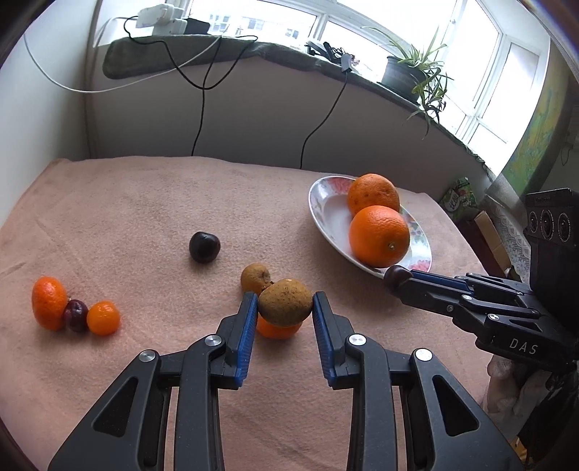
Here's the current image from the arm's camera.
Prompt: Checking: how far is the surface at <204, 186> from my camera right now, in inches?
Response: 10.0 inches

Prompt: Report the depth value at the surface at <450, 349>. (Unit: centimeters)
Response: 18.2 centimeters

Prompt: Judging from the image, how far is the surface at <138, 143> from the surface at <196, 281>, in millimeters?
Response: 379 millimeters

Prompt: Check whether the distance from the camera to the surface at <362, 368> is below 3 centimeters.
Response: No

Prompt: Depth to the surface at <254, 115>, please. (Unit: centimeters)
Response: 38.8 centimeters

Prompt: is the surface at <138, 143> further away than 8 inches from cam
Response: Yes

